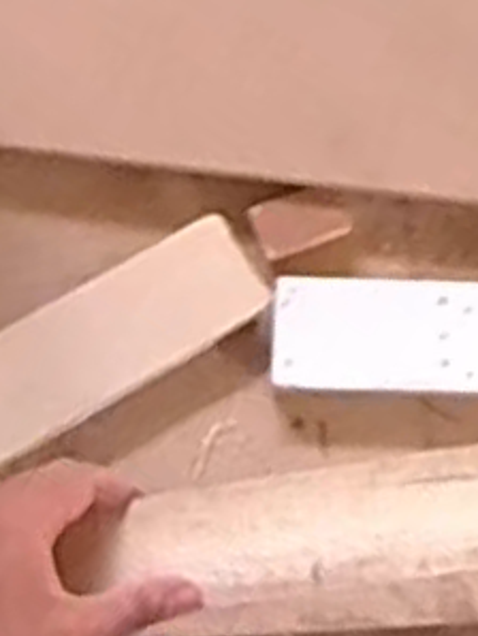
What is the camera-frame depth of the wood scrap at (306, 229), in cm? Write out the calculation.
Opposite edges: (259, 249), (350, 214)
Actual span parallel to the image plane ≈ 5.7 cm
Span in pixels = √((350 − 259)² + (249 − 214)²) = 97 px
Focal length ≈ 1350 px
Distance = focal length × actual span ÷ span in pixels = 1350 × 5.7 ÷ 97 = 79.3 cm
